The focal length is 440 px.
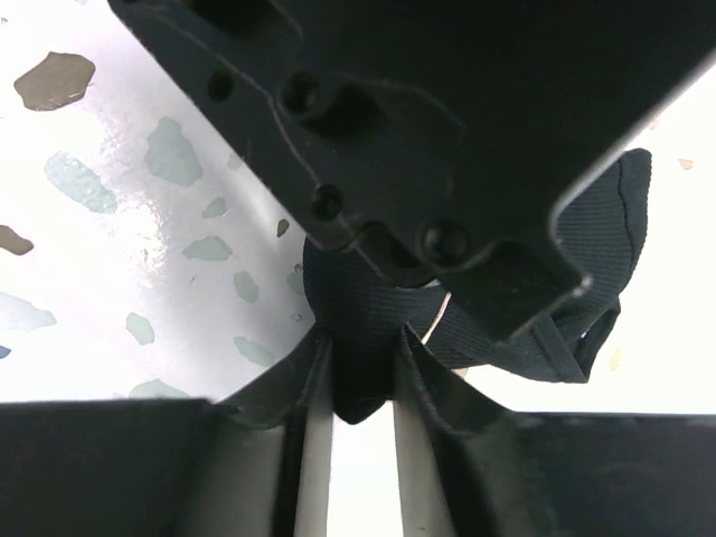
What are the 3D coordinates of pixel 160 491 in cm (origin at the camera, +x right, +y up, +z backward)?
(-1.5, -1.6, -3.3)

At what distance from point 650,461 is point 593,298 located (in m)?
0.157

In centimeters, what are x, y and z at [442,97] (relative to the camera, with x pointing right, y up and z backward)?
(0.6, 1.5, -3.7)

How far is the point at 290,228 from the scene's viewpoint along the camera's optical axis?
0.481 ft

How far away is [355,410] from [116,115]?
0.112 meters

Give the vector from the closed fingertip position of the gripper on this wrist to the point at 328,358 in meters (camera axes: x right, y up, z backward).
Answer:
(-0.008, -0.003, 0.037)

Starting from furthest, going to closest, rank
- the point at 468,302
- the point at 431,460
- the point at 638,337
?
the point at 638,337
the point at 431,460
the point at 468,302

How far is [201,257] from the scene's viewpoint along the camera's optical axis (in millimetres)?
141

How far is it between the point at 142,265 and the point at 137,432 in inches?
4.60

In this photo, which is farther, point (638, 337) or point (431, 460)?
point (638, 337)

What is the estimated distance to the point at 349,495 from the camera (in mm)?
184

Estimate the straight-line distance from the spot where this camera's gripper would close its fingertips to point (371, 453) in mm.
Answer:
64

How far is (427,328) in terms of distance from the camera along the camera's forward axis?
0.147 metres

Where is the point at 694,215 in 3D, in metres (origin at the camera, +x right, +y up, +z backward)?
(0.151, 0.028, -0.200)

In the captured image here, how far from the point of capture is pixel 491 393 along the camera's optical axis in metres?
0.192

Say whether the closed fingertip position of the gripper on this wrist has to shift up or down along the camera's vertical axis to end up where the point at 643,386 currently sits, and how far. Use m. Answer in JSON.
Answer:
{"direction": "down", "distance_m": 0.039}

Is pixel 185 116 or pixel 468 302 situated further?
pixel 185 116

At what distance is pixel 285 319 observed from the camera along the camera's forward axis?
0.155 meters

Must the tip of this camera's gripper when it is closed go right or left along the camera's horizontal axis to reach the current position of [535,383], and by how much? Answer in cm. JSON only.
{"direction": "right", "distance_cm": 7.7}

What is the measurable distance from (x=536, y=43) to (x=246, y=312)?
0.132 meters

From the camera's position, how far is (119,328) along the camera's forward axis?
0.139 m

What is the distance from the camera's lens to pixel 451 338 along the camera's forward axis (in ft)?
0.532

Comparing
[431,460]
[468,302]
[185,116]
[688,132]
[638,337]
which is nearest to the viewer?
[468,302]

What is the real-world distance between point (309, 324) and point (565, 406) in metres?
0.133

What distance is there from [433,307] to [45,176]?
119mm

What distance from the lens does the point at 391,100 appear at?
3.9cm

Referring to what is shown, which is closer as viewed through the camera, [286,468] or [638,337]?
[286,468]
